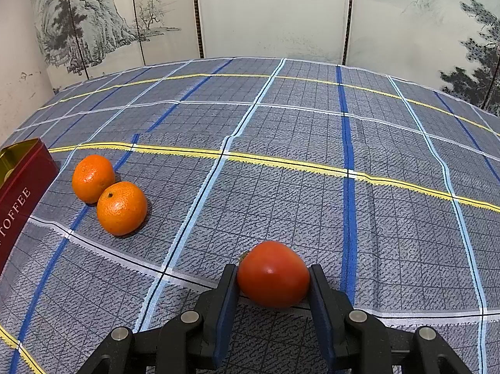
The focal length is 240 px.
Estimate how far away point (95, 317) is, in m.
0.106
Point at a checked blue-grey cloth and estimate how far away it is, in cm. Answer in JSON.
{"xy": [389, 141], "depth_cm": 21.6}
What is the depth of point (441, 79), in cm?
51.2
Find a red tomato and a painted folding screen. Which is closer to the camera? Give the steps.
Red tomato: pixel (273, 274), depth ≈ 10.0 cm
Painted folding screen: pixel (273, 6), depth ≈ 53.5 cm
Compare the depths: 10.0 < 53.5
Answer: red tomato
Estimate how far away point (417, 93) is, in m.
0.328
